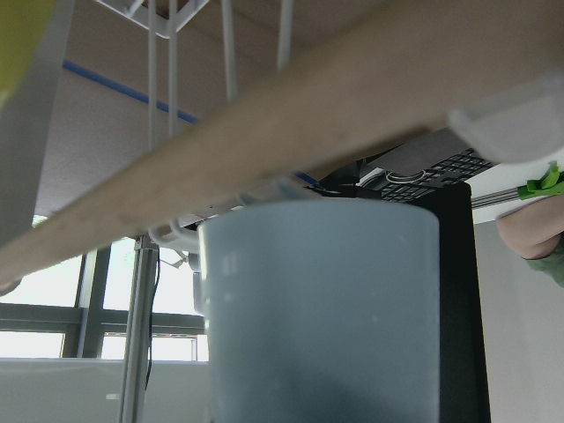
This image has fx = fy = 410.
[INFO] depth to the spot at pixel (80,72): 30.6 cm
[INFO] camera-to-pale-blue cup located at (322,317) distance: 10.1 cm
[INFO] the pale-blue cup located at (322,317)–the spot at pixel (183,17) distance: 21.3 cm
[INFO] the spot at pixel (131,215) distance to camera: 7.7 cm
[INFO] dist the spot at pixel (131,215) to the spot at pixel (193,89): 27.1 cm
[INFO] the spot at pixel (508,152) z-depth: 8.9 cm
